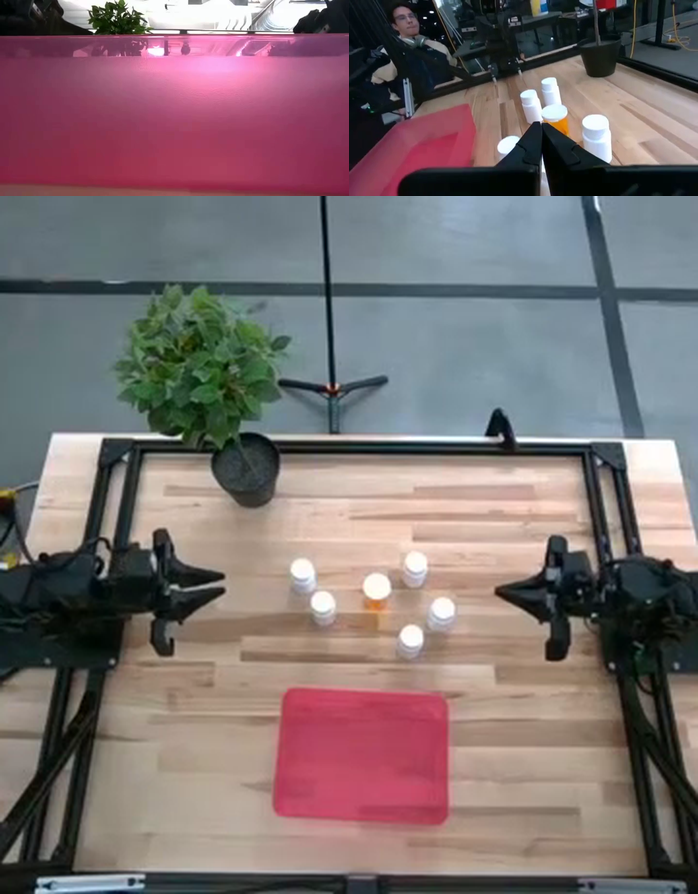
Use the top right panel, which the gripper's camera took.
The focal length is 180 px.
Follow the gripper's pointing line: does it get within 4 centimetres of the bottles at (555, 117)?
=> no
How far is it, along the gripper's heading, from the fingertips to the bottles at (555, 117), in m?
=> 0.166 metres
